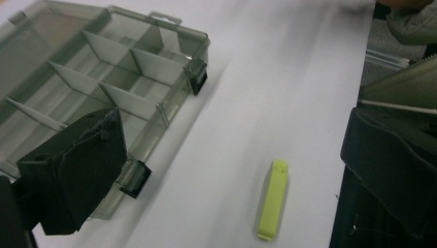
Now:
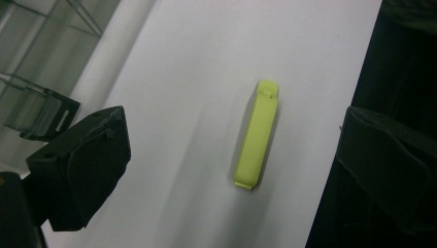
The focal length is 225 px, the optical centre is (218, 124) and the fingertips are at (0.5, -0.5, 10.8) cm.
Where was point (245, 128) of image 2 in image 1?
[264, 194]
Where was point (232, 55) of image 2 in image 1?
[254, 142]
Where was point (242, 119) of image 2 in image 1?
[262, 187]
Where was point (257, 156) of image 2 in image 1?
[275, 213]
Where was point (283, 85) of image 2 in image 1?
[291, 164]
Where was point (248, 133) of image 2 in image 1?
[267, 197]
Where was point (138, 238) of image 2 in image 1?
out of view
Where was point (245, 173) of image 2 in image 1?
[267, 226]
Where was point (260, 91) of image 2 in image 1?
[274, 167]
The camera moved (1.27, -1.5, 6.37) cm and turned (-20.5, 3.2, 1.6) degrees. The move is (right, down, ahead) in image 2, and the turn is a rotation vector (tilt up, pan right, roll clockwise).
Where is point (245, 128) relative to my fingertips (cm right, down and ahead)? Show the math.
Match in image 1: (264, 194)
Lens distortion: small
Without the rotation = (264, 194) rotated by (20.5, -3.2, -1.6) degrees = (250, 110)
Shift in y = 110 - 128 = -18 px
Pixels from centre = 110 - 124 = -14 px
Depth = (focal length * move down - pixels from centre * move ahead) / shift = (225 * (-1.5) - (-14) * 6.37) / (-18) = (-337.5 - (-89.18)) / (-18) = -248.32 / (-18) = 13.8 cm
Right of the camera = (x - centre x) * depth / focal length = (245 - 218) * 13.8 / 225 = 1.7 cm
Down from the camera = (y - centre y) * depth / focal length = (128 - 124) * 13.8 / 225 = 0.2 cm
From the fingertips = (right, down, depth) - fingertips = (1.7, 0.2, 13.8) - (0.5, -0.5, 10.8) = (1.2, 0.7, 3.0) cm
Between the fingers? no
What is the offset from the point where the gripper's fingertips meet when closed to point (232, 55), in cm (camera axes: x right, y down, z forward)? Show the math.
Match in image 1: (254, 142)
Lens distortion: small, but the point shifts too little to triangulate reliably
Depth by eye ~ 14.9 cm
Right of the camera = (x - centre x) * depth / focal length = (232 - 218) * 14.9 / 225 = 0.9 cm
Down from the camera = (y - centre y) * depth / focal length = (55 - 124) * 14.9 / 225 = -4.6 cm
From the fingertips = (right, down, depth) - fingertips = (0.9, -4.6, 14.9) - (0.5, -0.5, 10.8) = (0.4, -4.1, 4.1) cm
Between the fingers? no
